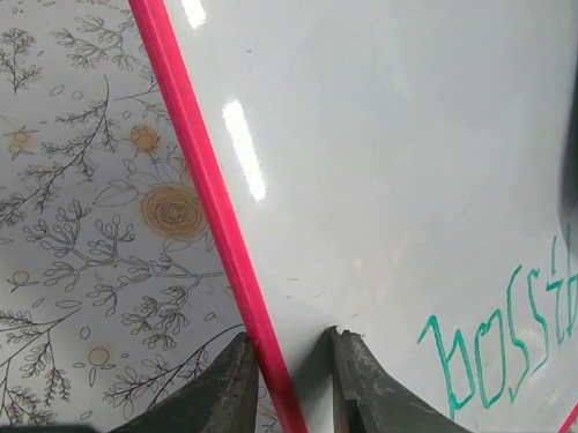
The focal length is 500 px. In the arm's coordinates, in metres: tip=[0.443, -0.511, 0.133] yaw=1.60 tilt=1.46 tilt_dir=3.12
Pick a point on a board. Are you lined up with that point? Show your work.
Board: pixel (378, 116)
Going straight down, the gripper lands at: (300, 344)
Error right in the image: about 0.004 m
Error up in the image: about 0.050 m
Image right, in the arm's axes = (cos(yaw), sin(yaw)) = (cos(1.60), sin(1.60)) = (-0.029, 1.000)
Image up, in the arm's axes = (-sin(yaw), cos(yaw)) = (-1.000, -0.029)
Move = error right * image right + error up * image up = 0.004 * (-0.029, 1.000) + 0.050 * (-1.000, -0.029) = (-0.050, 0.003) m
New position = tip + move = (0.443, -0.511) + (-0.050, 0.003) = (0.393, -0.508) m
Length of the move = sqrt((-0.050)^2 + 0.003^2) = 0.050 m
Lined up (within 0.02 m)? 0.050 >= 0.02, so no
